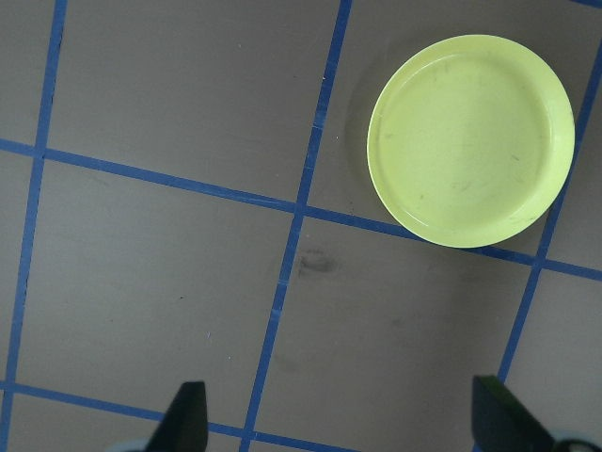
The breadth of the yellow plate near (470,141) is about 19 centimetres.
